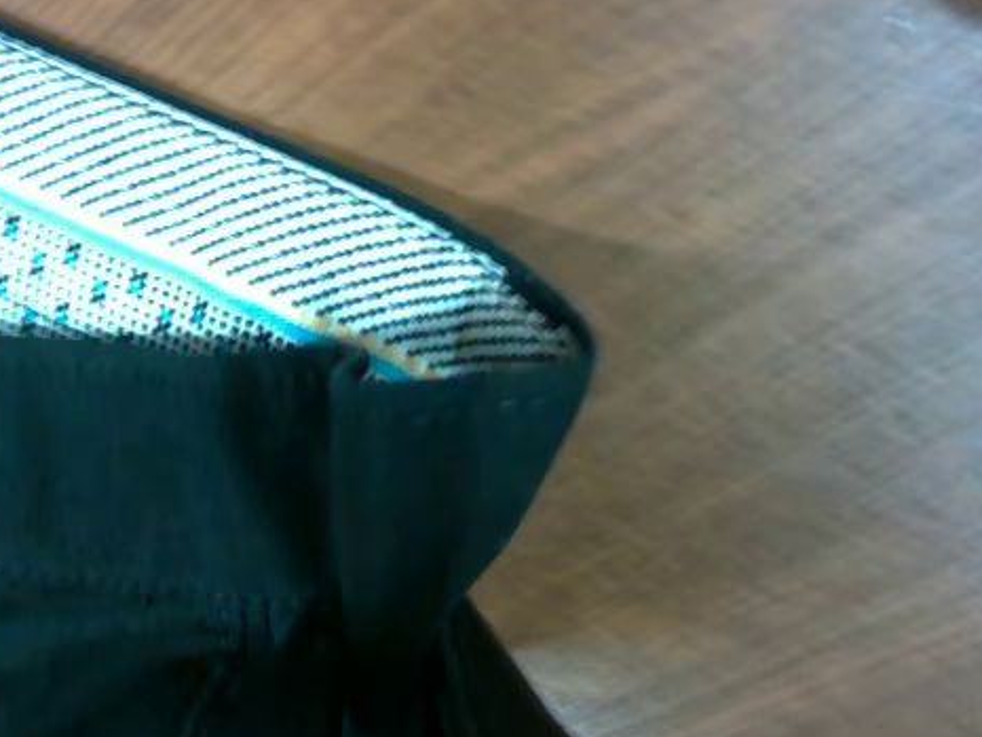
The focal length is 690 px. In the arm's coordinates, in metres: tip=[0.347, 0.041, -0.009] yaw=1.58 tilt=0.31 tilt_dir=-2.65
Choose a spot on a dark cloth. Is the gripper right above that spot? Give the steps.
Dark cloth: pixel (93, 543)
Where the gripper would land: (403, 609)
Error right in the picture ≈ -0.047 m
Error up in the picture ≈ 0.006 m
Picture right, in the arm's axes = (cos(yaw), sin(yaw)) = (cos(1.58), sin(1.58)) = (-0.009, 1.000)
Picture up, in the arm's axes = (-sin(yaw), cos(yaw)) = (-1.000, -0.009)
Move = error right × picture right + error up × picture up = -0.047 × (-0.009, 1.000) + 0.006 × (-1.000, -0.009) = (-0.006, -0.047) m
New position = tip + move = (0.347, 0.041) + (-0.006, -0.047) = (0.341, -0.006) m
Distance to move = √((-0.006)² + (-0.047)²) = 0.047 m
Lined up (within 0.02 m)? 0.047 ≥ 0.02, so no
